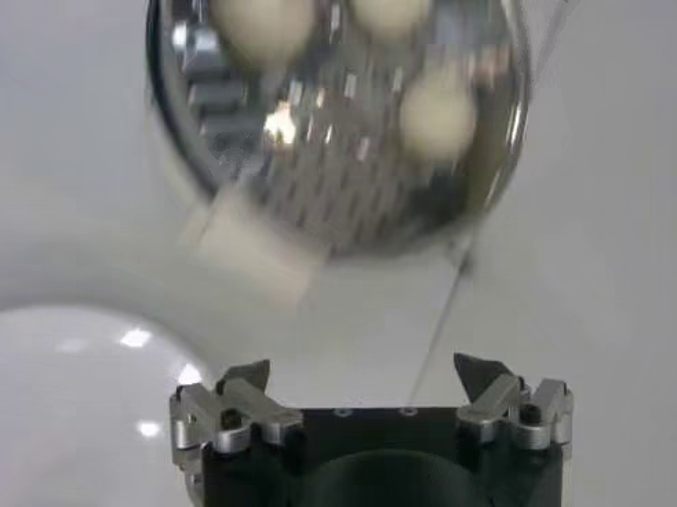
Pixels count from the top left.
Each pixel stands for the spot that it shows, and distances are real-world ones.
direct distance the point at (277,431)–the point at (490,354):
0.447 metres
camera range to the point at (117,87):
0.440 metres
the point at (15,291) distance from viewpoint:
0.402 metres
